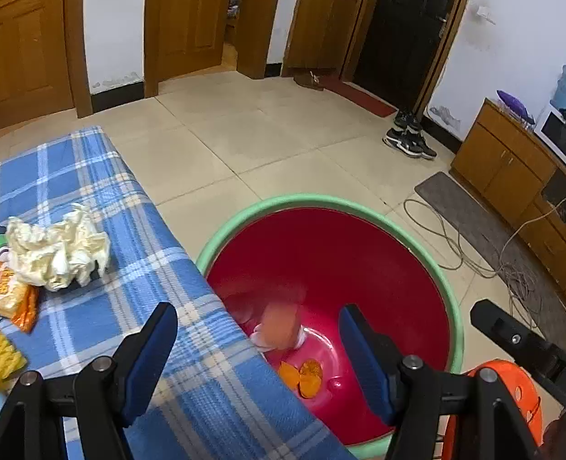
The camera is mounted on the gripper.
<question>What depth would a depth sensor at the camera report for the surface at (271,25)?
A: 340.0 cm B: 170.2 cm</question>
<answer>B</answer>
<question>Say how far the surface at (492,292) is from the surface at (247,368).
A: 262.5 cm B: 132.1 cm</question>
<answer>B</answer>
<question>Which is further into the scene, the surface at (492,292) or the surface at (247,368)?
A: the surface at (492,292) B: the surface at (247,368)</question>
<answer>A</answer>
